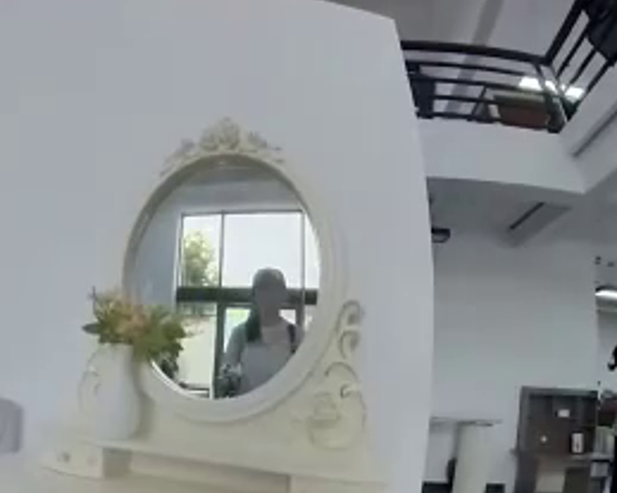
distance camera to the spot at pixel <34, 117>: 0.986 metres
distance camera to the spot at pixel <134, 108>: 0.955 metres
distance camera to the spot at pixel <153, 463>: 0.611 metres
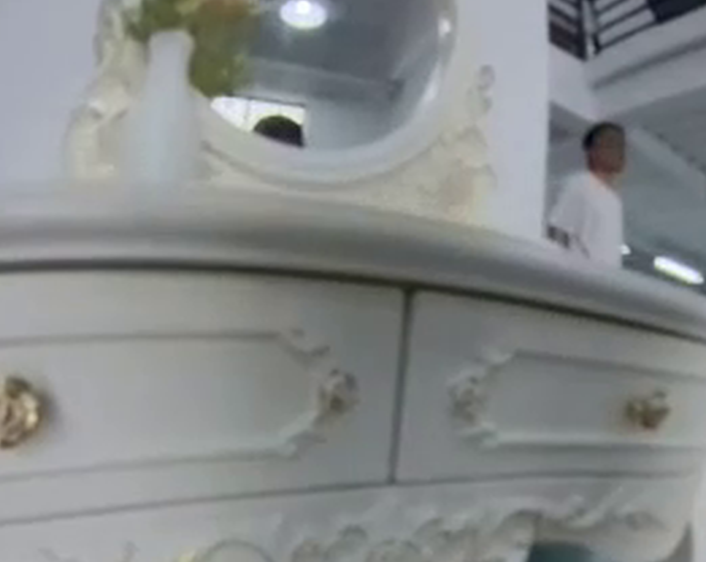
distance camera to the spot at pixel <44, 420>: 0.156 metres
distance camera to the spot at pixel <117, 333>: 0.176 metres
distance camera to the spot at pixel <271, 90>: 0.632 metres
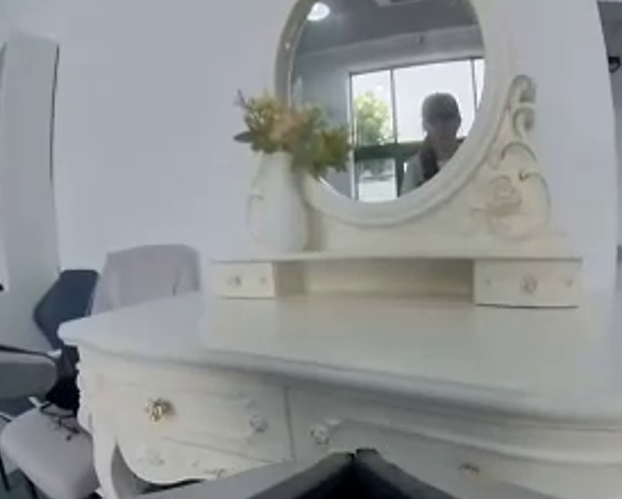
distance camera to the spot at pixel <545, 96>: 0.531 metres
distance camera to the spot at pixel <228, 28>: 0.843 metres
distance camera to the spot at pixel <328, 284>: 0.720 metres
